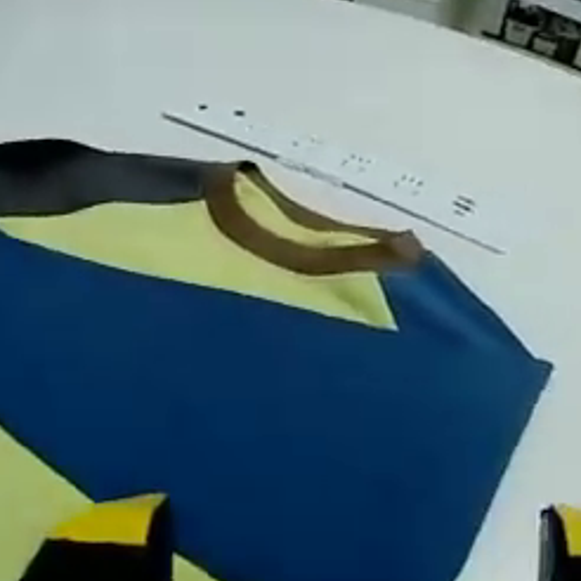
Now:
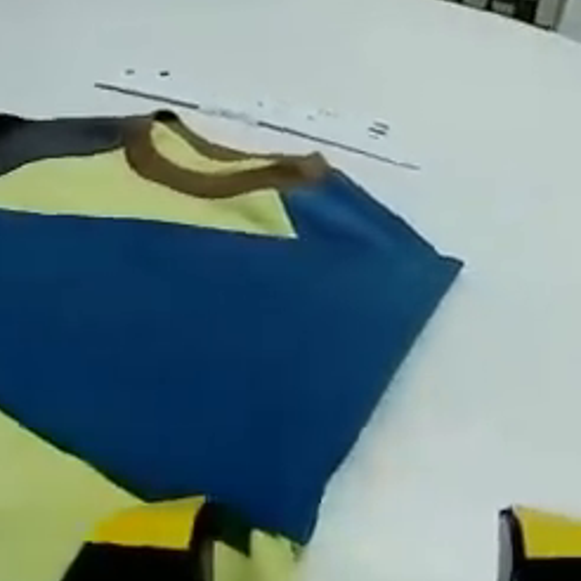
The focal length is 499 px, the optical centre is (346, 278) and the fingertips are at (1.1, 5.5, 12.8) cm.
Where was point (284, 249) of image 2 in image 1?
[384, 341]
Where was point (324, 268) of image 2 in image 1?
[424, 365]
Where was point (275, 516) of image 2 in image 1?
out of view
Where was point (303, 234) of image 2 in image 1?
[403, 326]
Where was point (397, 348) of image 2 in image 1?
[498, 458]
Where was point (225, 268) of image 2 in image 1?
[321, 356]
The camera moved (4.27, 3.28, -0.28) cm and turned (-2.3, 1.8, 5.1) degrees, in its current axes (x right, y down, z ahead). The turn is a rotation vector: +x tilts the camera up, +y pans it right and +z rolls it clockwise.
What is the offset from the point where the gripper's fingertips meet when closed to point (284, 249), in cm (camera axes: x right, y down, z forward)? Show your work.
In image 1: (384, 341)
Lens distortion: small
Corrected for the turn = (384, 341) rotated by (2.3, -1.8, -5.1) degrees = (373, 318)
Shift in x = 373 - 284 = 89 px
Pixels from centre = 373 - 346 = 27 px
Depth = (focal length · move right - pixels from centre · move ahead) / shift = (499 · 4.27 - 27 · (-0.28)) / 89 = (2130.73 - (-7.56)) / 89 = 2138.29 / 89 = 24.0 cm
Right of the camera = (x - centre x) · depth / focal length = (284 - 346) · 24.0 / 499 = -3.0 cm
Down from the camera = (y - centre y) · depth / focal length = (249 - 278) · 24.0 / 499 = -1.4 cm
From the fingertips = (right, down, depth) - fingertips = (-3.0, -1.4, 24.0) - (1.1, 5.5, 12.8) = (-4.1, -6.9, 11.2) cm
Would closing now pinch that exact spot? no
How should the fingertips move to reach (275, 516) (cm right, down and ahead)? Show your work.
In image 1: out of view, so can't triangulate
Depth ≈ 14.3 cm
Right of the camera ≈ -2.2 cm
Down from the camera ≈ 7.5 cm
From the fingertips = (right, down, depth) - fingertips = (-2.2, 7.5, 14.3) - (1.1, 5.5, 12.8) = (-3.3, 2.0, 1.5) cm
Would closing now pinch that exact spot? no
